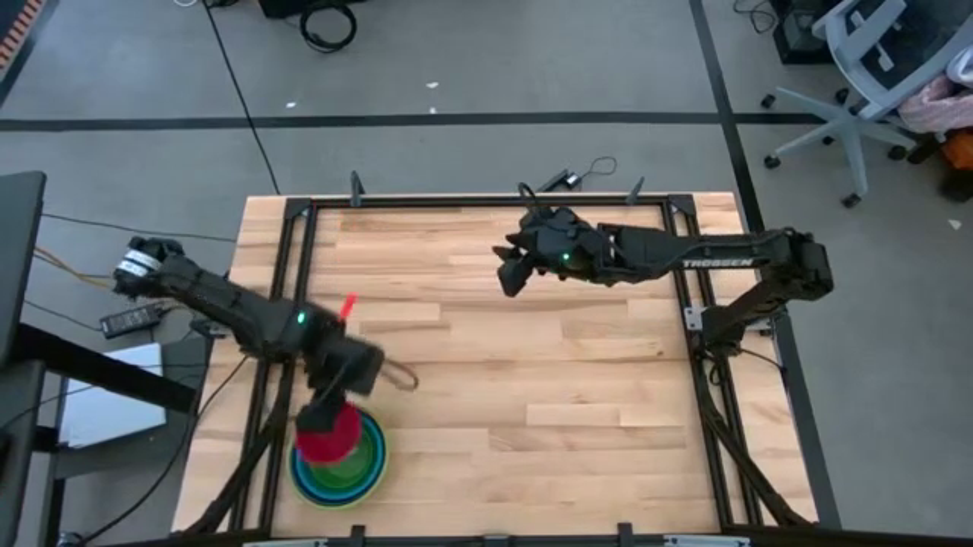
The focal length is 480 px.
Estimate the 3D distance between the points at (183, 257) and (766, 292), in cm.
87.5
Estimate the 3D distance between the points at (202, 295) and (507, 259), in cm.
43.8
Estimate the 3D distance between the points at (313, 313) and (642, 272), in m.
0.47
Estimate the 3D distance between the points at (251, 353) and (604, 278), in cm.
65.7
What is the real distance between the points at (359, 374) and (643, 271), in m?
0.44
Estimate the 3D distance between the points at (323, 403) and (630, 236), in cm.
55.2
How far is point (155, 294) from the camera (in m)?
0.69
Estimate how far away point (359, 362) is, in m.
0.72
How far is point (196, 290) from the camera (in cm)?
66.8
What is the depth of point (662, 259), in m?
0.67
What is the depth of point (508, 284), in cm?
75.0
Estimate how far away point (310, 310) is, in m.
0.70
